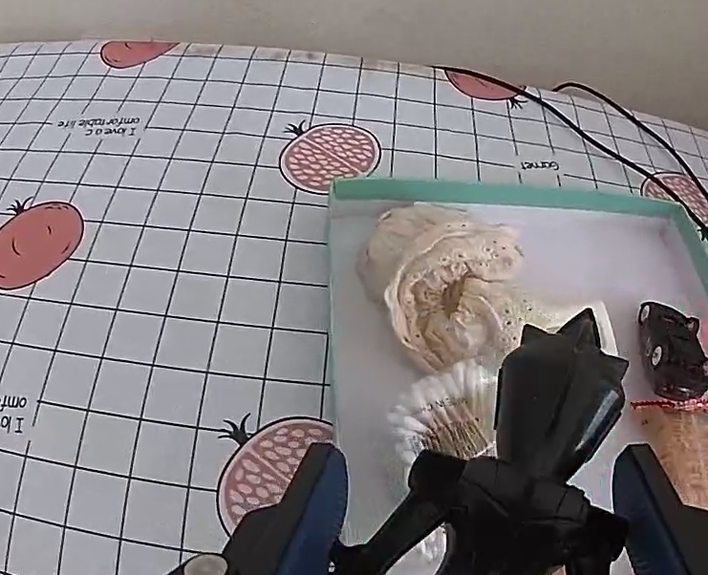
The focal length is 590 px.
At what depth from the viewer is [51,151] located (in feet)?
1.206

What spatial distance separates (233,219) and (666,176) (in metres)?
0.321

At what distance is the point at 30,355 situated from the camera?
280 mm

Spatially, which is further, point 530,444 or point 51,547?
point 51,547

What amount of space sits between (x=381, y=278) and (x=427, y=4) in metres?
0.311

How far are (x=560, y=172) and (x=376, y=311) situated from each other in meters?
0.183

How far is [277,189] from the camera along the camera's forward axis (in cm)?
35.7

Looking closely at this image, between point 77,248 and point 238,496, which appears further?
point 77,248

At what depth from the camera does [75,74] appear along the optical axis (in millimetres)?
420

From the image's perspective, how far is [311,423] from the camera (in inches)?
10.69

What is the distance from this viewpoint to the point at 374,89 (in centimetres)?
42.5

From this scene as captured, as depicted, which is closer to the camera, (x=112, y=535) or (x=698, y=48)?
(x=112, y=535)

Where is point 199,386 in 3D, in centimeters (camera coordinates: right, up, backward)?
(-7.7, -4.7, -27.9)

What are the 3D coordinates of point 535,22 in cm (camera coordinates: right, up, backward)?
(15.5, 24.4, -47.6)

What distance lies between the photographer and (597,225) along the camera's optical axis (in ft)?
1.153

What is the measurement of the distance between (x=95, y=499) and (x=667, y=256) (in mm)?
365

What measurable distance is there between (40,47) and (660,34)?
1.859 feet

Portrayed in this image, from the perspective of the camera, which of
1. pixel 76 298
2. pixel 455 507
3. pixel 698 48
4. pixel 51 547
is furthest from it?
pixel 698 48

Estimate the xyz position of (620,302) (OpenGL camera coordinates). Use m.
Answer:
(0.157, -0.008, -0.322)

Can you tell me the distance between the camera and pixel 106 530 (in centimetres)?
23.3

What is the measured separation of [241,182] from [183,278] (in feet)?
0.254

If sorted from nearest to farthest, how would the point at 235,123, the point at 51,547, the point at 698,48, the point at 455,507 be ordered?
the point at 455,507 → the point at 51,547 → the point at 235,123 → the point at 698,48

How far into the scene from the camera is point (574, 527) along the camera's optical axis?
90mm
